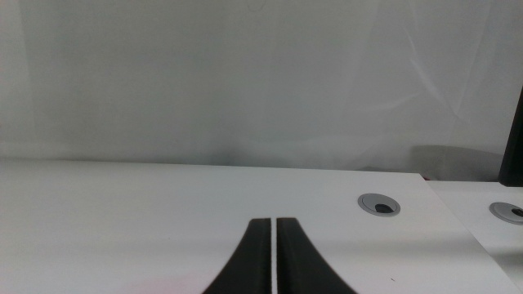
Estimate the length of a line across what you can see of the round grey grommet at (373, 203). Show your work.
Actual size ≈ 5.6 cm
Endpoints: (358, 201), (399, 208)
Size in the image = √((399 − 358)² + (208 − 201)²) = 42 px
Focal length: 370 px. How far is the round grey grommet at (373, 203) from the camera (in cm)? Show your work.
Distance from the camera = focal length × actual size / size in the image = 370 × 5.6 / 42 = 49.3 cm
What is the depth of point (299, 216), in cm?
48.0
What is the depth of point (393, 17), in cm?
55.6
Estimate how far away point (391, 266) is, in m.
0.405
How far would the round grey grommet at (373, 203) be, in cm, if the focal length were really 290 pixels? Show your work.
Distance from the camera = focal length × actual size / size in the image = 290 × 5.6 / 42 = 38.7 cm
